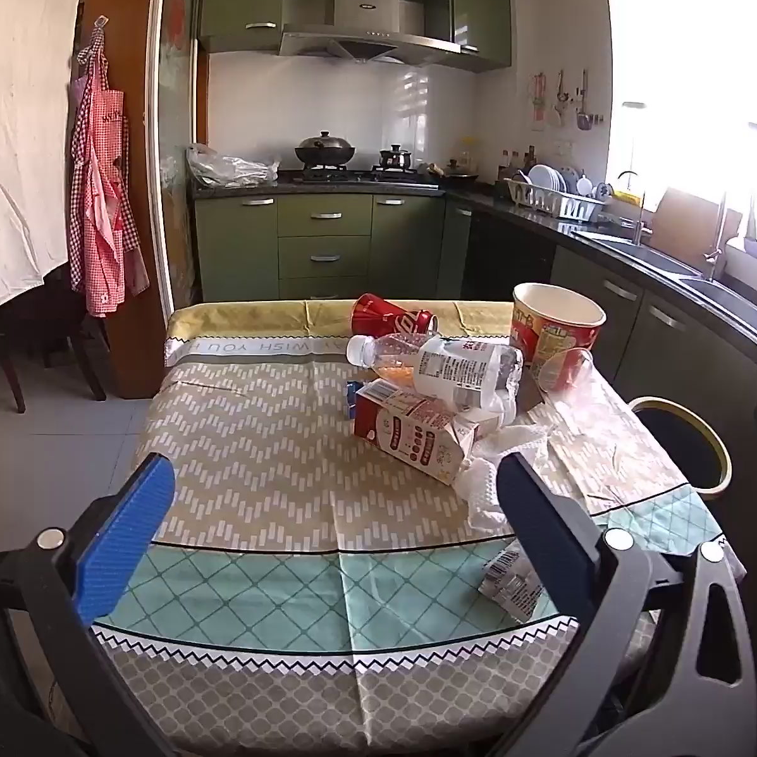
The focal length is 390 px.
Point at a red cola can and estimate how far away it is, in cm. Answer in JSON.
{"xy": [374, 315], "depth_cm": 51.4}
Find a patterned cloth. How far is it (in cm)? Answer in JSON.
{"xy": [304, 604], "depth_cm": 22.7}
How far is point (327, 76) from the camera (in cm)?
188.9
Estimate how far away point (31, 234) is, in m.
0.806
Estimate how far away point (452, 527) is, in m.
0.285
